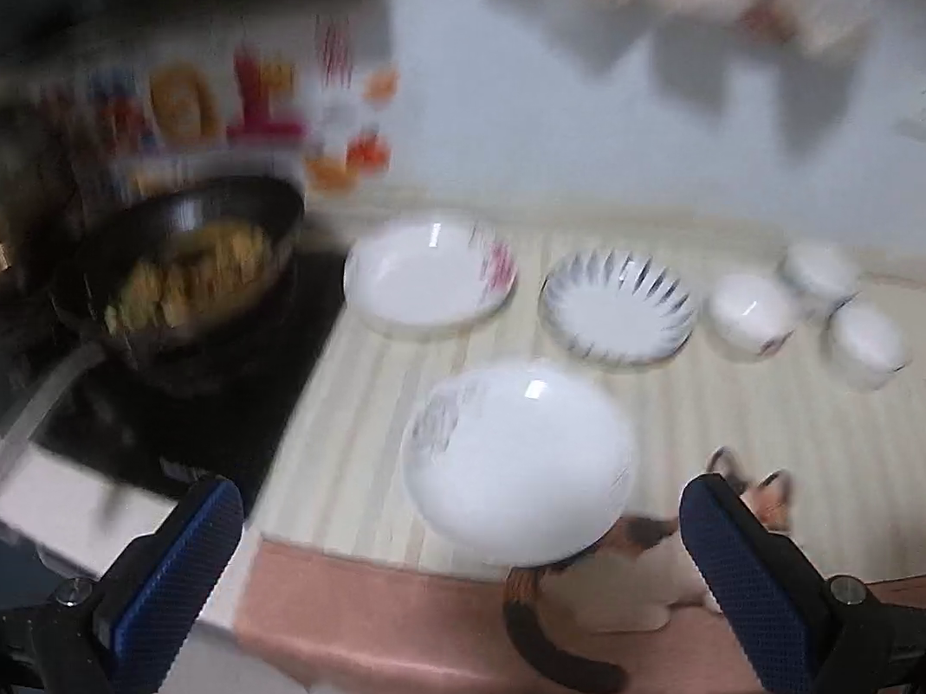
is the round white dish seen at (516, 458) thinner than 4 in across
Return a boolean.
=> False
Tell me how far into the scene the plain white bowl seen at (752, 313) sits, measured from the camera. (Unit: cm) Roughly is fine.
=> 57 cm
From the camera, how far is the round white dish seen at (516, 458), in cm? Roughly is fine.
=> 50 cm
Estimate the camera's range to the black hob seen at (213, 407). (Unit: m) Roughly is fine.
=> 0.55 m
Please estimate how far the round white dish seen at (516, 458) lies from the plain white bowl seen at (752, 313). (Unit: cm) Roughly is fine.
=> 34 cm
